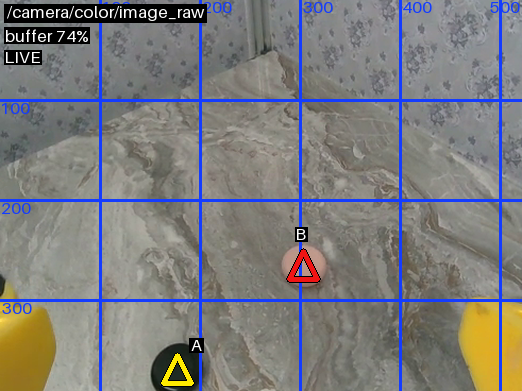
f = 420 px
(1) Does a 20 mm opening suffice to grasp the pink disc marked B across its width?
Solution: no
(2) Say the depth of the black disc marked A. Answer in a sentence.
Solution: It's 386 mm away.
